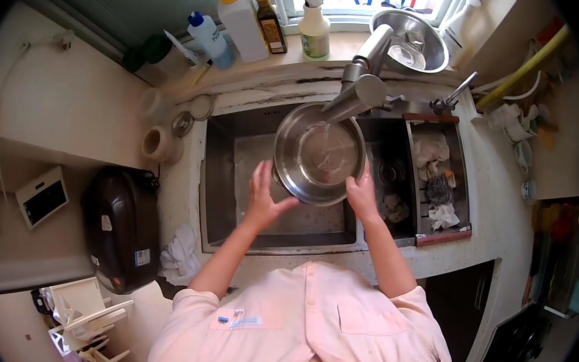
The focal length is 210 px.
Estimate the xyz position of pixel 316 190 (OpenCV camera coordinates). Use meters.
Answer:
(0.064, 0.021, 0.505)

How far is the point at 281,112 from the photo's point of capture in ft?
2.043

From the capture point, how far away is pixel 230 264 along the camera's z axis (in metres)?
0.393

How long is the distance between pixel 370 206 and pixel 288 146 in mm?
280

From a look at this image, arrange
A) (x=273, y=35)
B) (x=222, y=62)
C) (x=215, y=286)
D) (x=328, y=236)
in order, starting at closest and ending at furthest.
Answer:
1. (x=215, y=286)
2. (x=273, y=35)
3. (x=222, y=62)
4. (x=328, y=236)

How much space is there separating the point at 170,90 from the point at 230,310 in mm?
660

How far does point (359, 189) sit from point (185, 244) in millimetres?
484

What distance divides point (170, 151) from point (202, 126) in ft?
0.435

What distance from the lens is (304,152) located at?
55.5 cm

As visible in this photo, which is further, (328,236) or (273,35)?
(328,236)

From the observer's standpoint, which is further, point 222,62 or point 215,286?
point 222,62

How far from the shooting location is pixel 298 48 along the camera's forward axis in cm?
51.8

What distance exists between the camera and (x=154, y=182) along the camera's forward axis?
561 millimetres

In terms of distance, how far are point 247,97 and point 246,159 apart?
0.271 meters

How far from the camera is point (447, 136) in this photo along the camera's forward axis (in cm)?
55.3

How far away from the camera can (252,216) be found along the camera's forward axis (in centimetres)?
43.0

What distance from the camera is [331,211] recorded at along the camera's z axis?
2.424ft

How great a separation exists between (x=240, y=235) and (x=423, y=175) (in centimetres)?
53.4

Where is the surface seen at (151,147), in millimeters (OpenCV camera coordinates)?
(-382, -99, 500)

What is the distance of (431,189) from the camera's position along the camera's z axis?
0.532 metres

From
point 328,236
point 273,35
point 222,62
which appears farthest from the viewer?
point 328,236

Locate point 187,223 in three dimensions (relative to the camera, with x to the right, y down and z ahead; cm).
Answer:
(-30.1, 12.4, 57.1)

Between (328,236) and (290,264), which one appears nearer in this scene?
(290,264)
